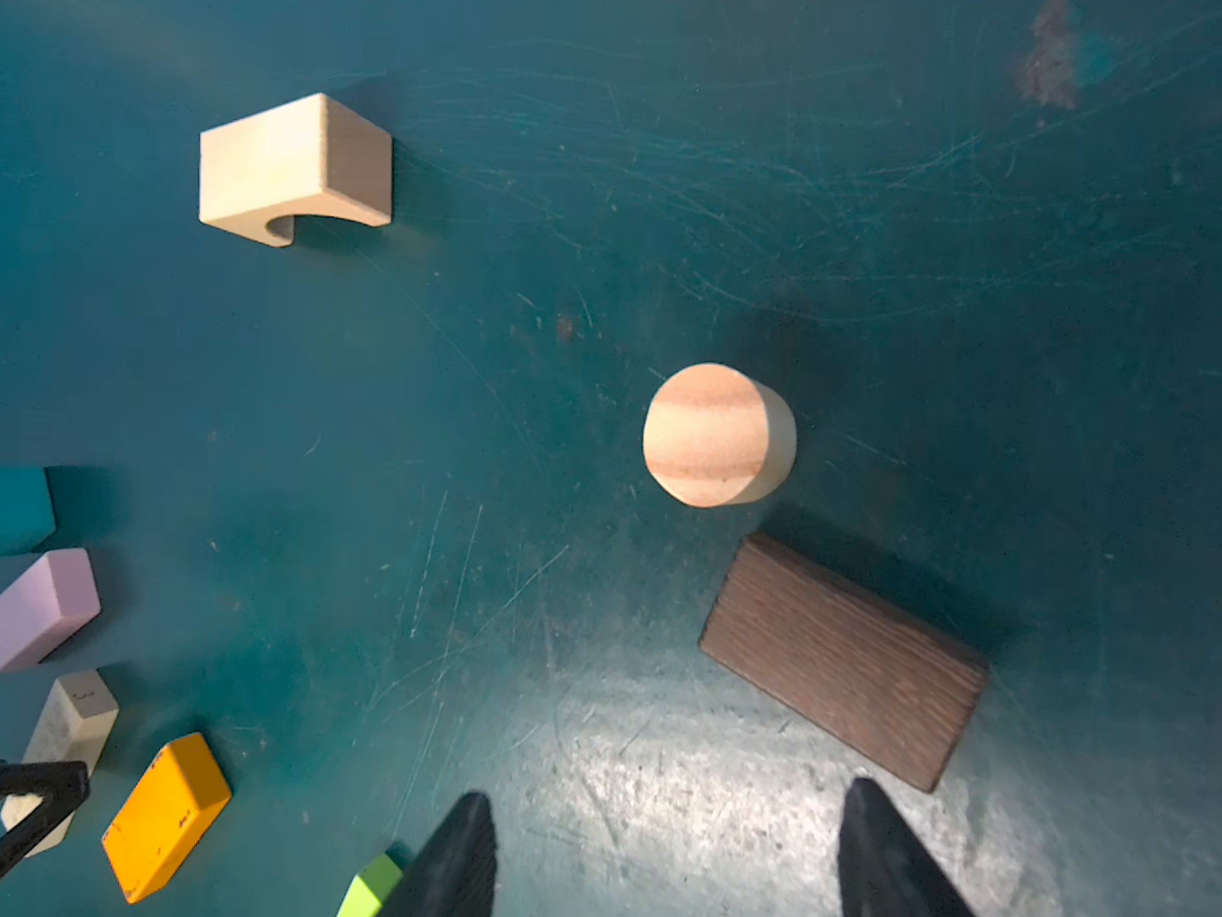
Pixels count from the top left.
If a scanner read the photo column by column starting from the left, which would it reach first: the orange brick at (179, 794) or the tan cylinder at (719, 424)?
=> the orange brick
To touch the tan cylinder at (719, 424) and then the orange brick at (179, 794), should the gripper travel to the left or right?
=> left
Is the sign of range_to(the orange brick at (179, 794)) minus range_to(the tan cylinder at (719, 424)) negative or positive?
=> positive
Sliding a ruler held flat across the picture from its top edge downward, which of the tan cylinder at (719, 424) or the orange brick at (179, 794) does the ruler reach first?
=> the tan cylinder
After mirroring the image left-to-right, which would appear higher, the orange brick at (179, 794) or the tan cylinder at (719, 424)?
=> the tan cylinder
